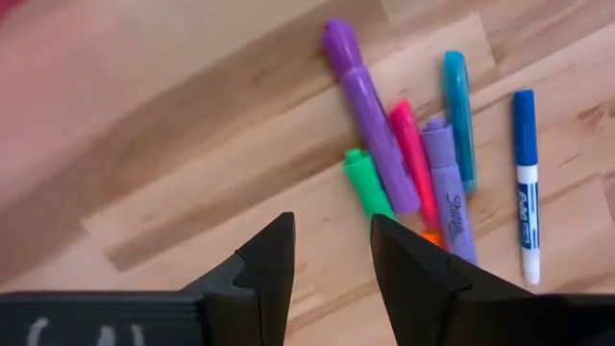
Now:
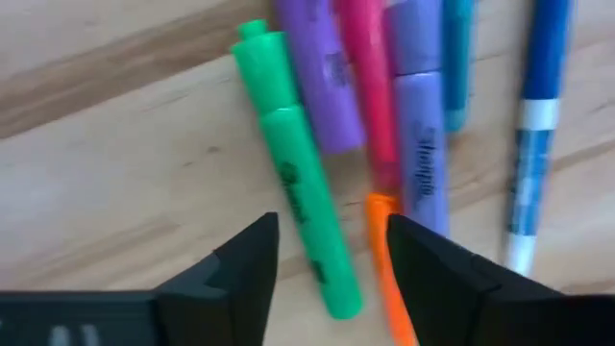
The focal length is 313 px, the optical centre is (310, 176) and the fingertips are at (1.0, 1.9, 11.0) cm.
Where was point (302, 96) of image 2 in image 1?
[383, 186]
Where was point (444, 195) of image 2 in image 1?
[469, 231]
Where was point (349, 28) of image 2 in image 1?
[402, 148]
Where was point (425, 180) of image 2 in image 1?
[457, 224]
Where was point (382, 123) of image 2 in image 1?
[426, 195]
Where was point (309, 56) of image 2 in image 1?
[387, 167]
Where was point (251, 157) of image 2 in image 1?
[349, 221]
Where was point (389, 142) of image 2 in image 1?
[431, 205]
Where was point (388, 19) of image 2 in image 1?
[422, 142]
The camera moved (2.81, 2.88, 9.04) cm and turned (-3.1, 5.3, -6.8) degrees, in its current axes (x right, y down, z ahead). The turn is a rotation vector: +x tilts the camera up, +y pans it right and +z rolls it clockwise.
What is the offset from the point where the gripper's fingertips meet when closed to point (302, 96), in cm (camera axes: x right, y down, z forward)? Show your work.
In image 1: (383, 186)
Lens distortion: small
Corrected for the turn = (383, 186) rotated by (3.1, -5.3, 6.8) degrees = (352, 176)
Parallax in y = 176 - 96 = 80 px
Pixels from centre = 176 - 176 = 0 px
Depth = (focal length × move down - pixels from centre × move ahead) / parallax = (313 × 2.88 - 0 × 9.04) / 80 = (901.44 - 0) / 80 = 901.44 / 80 = 11.3 cm
Right of the camera = (x - centre x) × depth / focal length = (302 - 310) × 11.3 / 313 = -0.3 cm
Down from the camera = (y - centre y) × depth / focal length = (96 - 176) × 11.3 / 313 = -2.9 cm
From the fingertips = (right, down, depth) - fingertips = (-0.3, -2.9, 11.3) - (1.0, 1.9, 11.0) = (-1.3, -4.8, 0.3) cm
Would the fingertips close on that exact spot? no
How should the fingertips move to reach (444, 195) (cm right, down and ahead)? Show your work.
In image 1: (469, 231)
Lens distortion: small
Corrected for the turn = (469, 231) rotated by (3.1, -5.3, 6.8) degrees = (427, 228)
Parallax in y = 228 - 195 = 33 px
Pixels from centre = 228 - 176 = 52 px
Depth = (focal length × move down - pixels from centre × move ahead) / parallax = (313 × 2.88 - 52 × 9.04) / 33 = (901.44 - 470.08) / 33 = 431.36 / 33 = 13.1 cm
Right of the camera = (x - centre x) × depth / focal length = (444 - 310) × 13.1 / 313 = 5.6 cm
Down from the camera = (y - centre y) × depth / focal length = (195 - 176) × 13.1 / 313 = 0.8 cm
From the fingertips = (right, down, depth) - fingertips = (5.6, 0.8, 13.1) - (1.0, 1.9, 11.0) = (4.6, -1.1, 2.1) cm
Would the fingertips close on that exact spot? no
